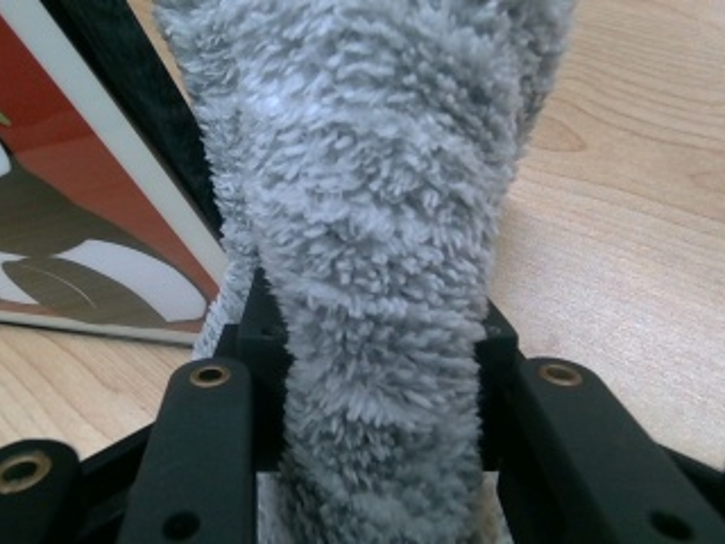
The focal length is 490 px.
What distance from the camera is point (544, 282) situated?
0.490ft

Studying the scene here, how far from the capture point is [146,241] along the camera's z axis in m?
0.10

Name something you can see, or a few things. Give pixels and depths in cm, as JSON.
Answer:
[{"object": "fluffy grey cloth", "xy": [381, 227], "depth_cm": 6.8}]

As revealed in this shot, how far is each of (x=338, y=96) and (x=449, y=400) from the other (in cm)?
4.6

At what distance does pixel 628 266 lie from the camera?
0.14 meters

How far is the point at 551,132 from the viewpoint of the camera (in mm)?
159

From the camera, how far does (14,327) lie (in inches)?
7.73

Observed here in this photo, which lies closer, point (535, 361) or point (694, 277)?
point (535, 361)

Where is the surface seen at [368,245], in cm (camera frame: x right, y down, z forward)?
(0.1, -0.4, 6.9)

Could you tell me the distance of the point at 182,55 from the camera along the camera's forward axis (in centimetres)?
7.9

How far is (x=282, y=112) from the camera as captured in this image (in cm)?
6.9

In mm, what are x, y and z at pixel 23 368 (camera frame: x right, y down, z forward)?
(-140, 40, 190)

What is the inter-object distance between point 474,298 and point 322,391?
2.7 centimetres

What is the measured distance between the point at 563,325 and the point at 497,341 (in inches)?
3.01

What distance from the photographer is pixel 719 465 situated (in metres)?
0.13

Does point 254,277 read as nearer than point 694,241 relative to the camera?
Yes

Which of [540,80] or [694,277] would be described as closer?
[540,80]
